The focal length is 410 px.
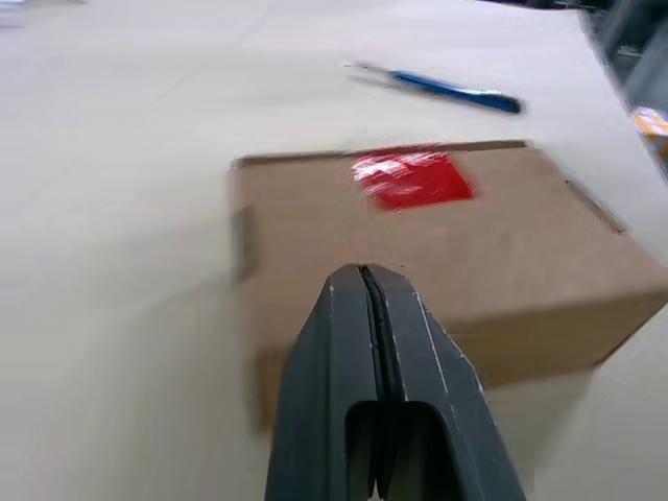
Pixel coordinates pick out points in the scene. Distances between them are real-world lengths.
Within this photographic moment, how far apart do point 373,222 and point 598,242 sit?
76 millimetres

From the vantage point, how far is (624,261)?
13.2 cm

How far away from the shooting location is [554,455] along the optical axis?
147mm

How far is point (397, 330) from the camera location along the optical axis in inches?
2.60

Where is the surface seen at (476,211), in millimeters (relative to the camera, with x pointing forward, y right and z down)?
(145, 51, -14)

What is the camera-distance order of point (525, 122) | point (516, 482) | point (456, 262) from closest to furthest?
1. point (516, 482)
2. point (456, 262)
3. point (525, 122)

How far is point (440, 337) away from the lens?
6.7 cm

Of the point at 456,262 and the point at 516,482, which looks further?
the point at 456,262

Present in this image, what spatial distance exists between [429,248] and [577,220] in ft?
0.192

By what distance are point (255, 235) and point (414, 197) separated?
59 mm

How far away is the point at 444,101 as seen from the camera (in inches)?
13.93

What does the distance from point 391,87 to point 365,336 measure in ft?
1.144

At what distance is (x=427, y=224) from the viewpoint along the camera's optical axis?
0.139m

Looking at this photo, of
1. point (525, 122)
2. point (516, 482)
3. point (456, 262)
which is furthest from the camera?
point (525, 122)

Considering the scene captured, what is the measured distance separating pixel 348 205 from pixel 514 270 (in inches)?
2.28

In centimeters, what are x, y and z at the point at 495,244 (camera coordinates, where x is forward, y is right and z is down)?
(13.2, 5.2, -0.2)

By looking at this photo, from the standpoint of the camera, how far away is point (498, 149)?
176mm

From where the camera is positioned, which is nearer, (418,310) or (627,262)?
(418,310)

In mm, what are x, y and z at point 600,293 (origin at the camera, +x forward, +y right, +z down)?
(123, 81, 13)

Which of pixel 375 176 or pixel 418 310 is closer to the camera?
pixel 418 310

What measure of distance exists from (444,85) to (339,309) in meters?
0.345

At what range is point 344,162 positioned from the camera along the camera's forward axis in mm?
163

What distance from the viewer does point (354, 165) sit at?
0.162 metres
